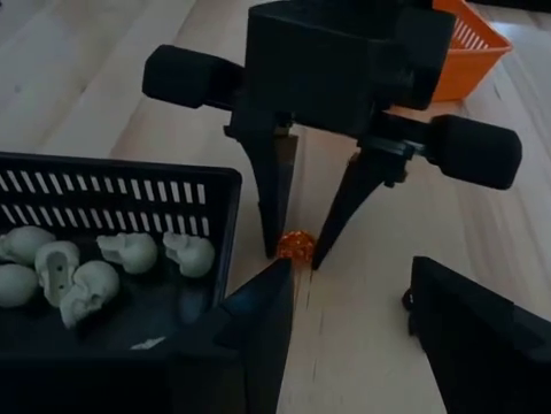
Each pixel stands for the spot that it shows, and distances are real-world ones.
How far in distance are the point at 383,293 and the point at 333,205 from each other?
62 millimetres

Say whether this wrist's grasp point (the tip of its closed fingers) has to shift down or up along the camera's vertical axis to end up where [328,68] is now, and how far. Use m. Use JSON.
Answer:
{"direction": "up", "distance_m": 0.066}

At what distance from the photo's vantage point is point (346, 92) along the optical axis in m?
0.13

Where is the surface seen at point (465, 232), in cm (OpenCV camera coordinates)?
(12.9, 1.8, 24.2)

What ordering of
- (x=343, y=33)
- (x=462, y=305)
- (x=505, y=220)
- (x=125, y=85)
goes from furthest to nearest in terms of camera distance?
1. (x=125, y=85)
2. (x=505, y=220)
3. (x=343, y=33)
4. (x=462, y=305)

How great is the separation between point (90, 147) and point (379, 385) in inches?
9.69

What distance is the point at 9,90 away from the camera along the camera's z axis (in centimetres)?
31.7

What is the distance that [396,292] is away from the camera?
0.21 m

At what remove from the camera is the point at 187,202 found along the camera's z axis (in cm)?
20.7

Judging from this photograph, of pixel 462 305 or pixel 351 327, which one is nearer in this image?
pixel 462 305

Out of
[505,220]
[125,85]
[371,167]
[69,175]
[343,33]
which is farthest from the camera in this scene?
[125,85]

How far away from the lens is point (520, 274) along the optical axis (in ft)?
0.73

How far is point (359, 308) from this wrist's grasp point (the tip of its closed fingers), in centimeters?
11.0

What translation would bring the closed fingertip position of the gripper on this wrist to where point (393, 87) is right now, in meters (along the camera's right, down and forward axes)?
(0.018, -0.060, 0.018)

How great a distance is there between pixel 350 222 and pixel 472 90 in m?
0.19

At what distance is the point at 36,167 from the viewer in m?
0.20

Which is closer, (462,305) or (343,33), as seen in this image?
(462,305)

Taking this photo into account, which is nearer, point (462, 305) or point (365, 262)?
point (462, 305)

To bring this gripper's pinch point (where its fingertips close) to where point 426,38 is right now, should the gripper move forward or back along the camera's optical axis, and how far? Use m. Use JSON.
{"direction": "forward", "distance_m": 0.031}

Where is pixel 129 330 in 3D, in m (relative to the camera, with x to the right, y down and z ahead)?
(-0.073, 0.063, 0.198)

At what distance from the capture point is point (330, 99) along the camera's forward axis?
13.1 cm

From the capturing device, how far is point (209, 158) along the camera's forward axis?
0.28 m

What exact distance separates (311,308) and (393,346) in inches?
1.90

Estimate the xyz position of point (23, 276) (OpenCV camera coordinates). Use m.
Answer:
(-0.124, 0.034, 0.198)

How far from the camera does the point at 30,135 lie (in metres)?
0.29
